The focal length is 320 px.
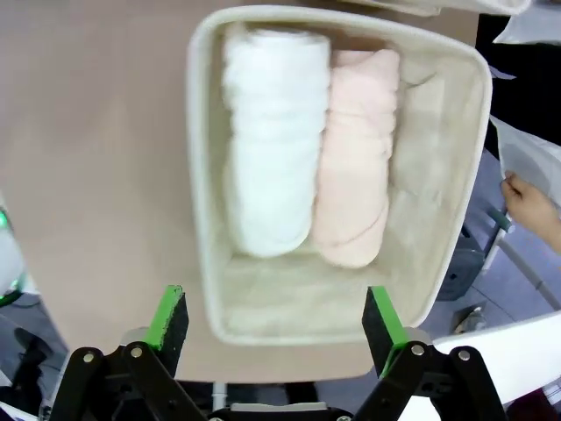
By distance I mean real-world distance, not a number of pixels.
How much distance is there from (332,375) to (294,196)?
0.434 m

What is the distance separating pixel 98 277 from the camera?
39.1 cm

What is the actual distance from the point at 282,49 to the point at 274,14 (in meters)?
0.025

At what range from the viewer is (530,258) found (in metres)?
1.492

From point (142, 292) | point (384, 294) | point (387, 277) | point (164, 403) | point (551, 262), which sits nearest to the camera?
point (164, 403)

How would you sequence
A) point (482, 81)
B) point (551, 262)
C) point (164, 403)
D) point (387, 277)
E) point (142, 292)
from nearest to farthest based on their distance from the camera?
1. point (164, 403)
2. point (482, 81)
3. point (387, 277)
4. point (142, 292)
5. point (551, 262)

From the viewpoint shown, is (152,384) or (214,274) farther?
(214,274)

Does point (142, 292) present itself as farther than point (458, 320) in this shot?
No

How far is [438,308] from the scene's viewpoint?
1.615m

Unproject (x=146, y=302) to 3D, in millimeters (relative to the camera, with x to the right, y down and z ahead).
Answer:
(-193, 122, 418)

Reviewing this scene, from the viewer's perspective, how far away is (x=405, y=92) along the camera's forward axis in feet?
0.959

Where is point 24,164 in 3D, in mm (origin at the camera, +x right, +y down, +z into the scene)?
(-318, -65, 299)

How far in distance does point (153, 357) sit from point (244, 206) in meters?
0.183

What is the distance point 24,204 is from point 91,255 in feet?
0.398

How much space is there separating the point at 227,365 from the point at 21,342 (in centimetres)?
202.3

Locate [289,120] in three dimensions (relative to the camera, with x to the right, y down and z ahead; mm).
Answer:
(6, -66, 212)

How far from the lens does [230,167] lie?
0.255 metres

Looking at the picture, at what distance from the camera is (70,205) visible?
334 millimetres

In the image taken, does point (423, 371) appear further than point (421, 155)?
No

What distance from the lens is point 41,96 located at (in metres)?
0.265

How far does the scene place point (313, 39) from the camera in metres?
0.189

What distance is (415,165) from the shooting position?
12.39 inches

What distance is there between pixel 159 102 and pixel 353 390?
1.779 metres
